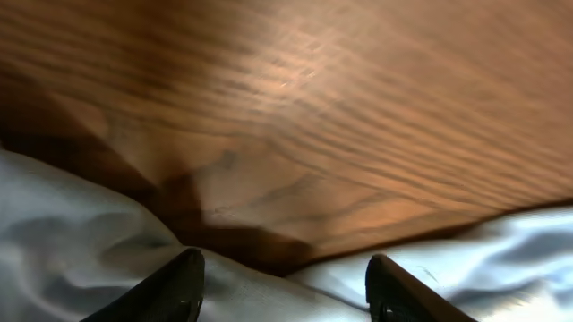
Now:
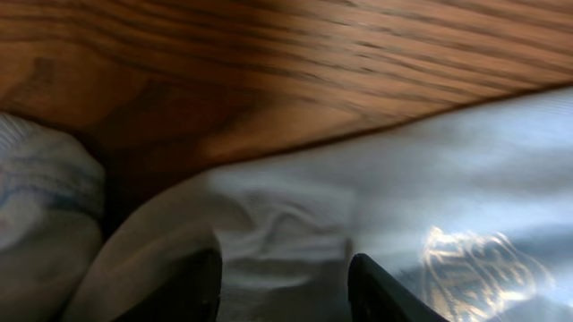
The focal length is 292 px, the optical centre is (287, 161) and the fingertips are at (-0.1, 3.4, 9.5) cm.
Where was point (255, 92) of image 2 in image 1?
[377, 189]
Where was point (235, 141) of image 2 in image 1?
[350, 223]
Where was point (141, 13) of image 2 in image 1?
[320, 128]
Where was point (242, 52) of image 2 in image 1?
[377, 162]
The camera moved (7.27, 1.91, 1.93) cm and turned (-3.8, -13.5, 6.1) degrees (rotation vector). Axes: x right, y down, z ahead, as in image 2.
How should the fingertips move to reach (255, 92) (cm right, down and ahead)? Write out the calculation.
Same point in image 1: (377, 189)
Lens distortion: small
Corrected for the turn = (377, 189) rotated by (3.8, 13.5, -6.1) degrees = (461, 157)
Parallax in x = 461 - 255 = 206 px
Pixels from centre = 461 - 287 = 174 px
Depth = (focal length * move right - pixels from centre * move ahead) / parallax = (292 * 7.27 - 174 * 1.93) / 206 = (2122.84 - 335.82) / 206 = 1787.02 / 206 = 8.7 cm
Right of the camera = (x - centre x) * depth / focal length = (255 - 287) * 8.7 / 292 = -1.0 cm
Down from the camera = (y - centre y) * depth / focal length = (92 - 161) * 8.7 / 292 = -2.1 cm
From the fingertips = (right, down, depth) - fingertips = (-1.0, -2.1, 8.7) - (-0.1, 3.4, 9.5) = (-0.9, -5.5, -0.8) cm
Is that point where the fingertips would close? no
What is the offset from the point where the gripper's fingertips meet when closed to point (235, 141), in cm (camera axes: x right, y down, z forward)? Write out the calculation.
Same point in image 1: (350, 223)
Lens distortion: small
Corrected for the turn = (350, 223) rotated by (3.8, 13.5, -6.1) degrees = (432, 196)
Parallax in x = 432 - 235 = 197 px
Pixels from centre = 432 - 287 = 145 px
Depth = (focal length * move right - pixels from centre * move ahead) / parallax = (292 * 7.27 - 145 * 1.93) / 197 = (2122.84 - 279.85) / 197 = 1842.99 / 197 = 9.4 cm
Right of the camera = (x - centre x) * depth / focal length = (235 - 287) * 9.4 / 292 = -1.7 cm
Down from the camera = (y - centre y) * depth / focal length = (141 - 161) * 9.4 / 292 = -0.6 cm
From the fingertips = (right, down, depth) - fingertips = (-1.7, -0.6, 9.4) - (-0.1, 3.4, 9.5) = (-1.6, -4.0, -0.1) cm
Is that point where the fingertips would close? no
